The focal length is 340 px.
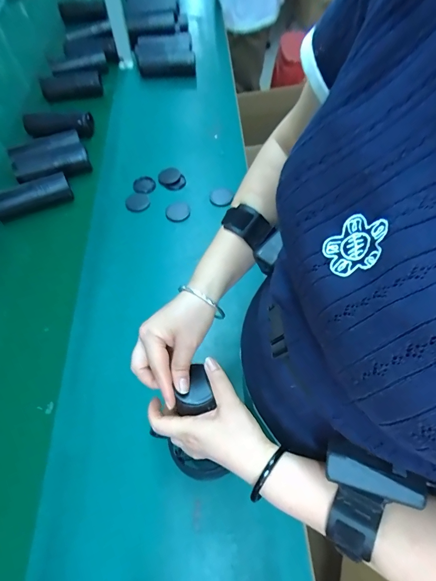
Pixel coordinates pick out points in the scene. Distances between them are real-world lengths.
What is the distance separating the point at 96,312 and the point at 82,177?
1.206 ft

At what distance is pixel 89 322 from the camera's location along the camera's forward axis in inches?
25.36

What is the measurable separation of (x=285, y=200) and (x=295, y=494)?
0.800 feet

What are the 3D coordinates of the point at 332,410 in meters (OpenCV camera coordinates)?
(0.091, 0.095, 0.270)

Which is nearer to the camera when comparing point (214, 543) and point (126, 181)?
point (214, 543)

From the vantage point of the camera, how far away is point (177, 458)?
16.72 inches

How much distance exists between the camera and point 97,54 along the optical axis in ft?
3.774

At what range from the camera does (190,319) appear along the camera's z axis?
0.353m

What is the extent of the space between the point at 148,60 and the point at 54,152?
0.567 meters

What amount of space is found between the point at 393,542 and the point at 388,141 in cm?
27.4

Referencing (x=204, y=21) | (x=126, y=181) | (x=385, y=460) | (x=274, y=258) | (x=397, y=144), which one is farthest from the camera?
(x=204, y=21)

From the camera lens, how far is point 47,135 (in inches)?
32.31

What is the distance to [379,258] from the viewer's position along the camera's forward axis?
17.5 centimetres

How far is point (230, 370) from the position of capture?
0.545m

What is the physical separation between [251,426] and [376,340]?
20.5cm

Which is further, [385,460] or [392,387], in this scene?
[385,460]

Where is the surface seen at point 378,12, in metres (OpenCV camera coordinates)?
(0.094, -0.163, 0.199)

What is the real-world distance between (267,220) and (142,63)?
3.430ft

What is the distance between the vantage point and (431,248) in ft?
0.528

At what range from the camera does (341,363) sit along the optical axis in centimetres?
18.9

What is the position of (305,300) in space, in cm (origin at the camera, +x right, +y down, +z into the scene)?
(5.6, 0.7, 22.0)

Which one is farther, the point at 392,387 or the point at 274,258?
the point at 274,258

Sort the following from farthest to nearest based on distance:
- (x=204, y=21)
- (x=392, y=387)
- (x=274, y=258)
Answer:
(x=204, y=21) → (x=274, y=258) → (x=392, y=387)
